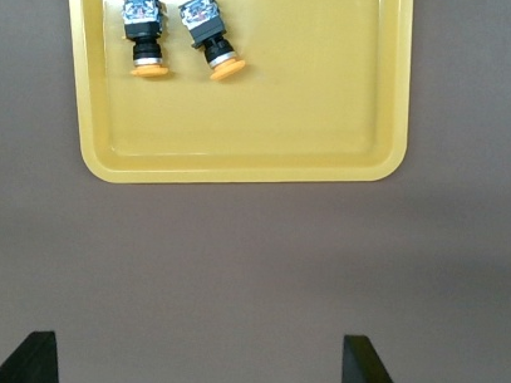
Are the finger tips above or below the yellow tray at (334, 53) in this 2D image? below
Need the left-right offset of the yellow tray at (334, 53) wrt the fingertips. right by 11.5 cm
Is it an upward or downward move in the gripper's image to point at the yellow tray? up
